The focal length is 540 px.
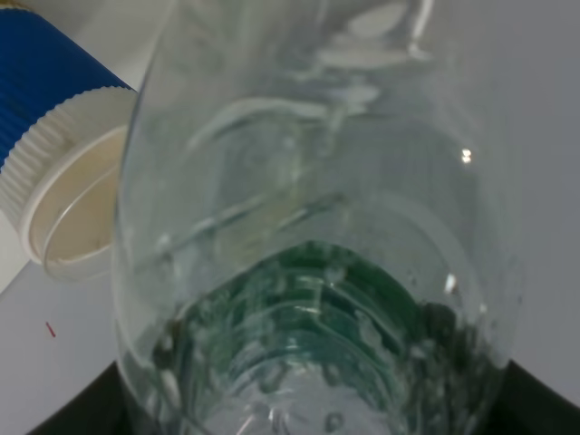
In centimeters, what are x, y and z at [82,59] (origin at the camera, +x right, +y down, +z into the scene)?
(-9.3, -7.3, 24.9)

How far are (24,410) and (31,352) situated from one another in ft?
0.14

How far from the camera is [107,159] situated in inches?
8.30

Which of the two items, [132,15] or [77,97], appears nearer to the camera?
[77,97]

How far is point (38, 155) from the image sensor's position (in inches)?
8.07

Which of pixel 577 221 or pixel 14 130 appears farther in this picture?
pixel 577 221

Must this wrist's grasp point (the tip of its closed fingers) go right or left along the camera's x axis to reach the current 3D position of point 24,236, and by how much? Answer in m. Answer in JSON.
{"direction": "left", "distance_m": 0.103}

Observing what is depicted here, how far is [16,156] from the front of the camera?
0.680 ft

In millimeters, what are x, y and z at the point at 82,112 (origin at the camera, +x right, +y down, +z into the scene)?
(-81, -43, 218)

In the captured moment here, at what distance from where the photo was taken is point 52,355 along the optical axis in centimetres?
40.4

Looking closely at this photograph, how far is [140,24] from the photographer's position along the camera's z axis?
0.30 meters

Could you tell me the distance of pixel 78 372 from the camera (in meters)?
0.40

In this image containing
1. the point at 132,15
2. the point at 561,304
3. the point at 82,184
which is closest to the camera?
the point at 82,184

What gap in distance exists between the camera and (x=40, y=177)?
202 millimetres

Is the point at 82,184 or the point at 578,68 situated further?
the point at 578,68

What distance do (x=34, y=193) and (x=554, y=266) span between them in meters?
0.29

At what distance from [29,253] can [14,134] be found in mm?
46

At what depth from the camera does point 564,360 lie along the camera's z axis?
0.34 meters

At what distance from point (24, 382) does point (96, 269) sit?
0.694 feet

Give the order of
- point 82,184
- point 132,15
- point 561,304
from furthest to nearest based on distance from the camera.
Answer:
point 561,304 → point 132,15 → point 82,184

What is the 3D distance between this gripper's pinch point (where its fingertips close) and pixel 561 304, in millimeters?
273

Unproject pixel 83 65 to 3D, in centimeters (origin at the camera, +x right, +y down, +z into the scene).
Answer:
(-9.0, -6.9, 24.5)

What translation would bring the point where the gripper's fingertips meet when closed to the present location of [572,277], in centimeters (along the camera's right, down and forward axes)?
(16.6, 0.4, 21.2)

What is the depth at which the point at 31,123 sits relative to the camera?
0.693 ft

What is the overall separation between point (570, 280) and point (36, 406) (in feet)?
1.22

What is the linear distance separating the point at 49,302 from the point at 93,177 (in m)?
0.24
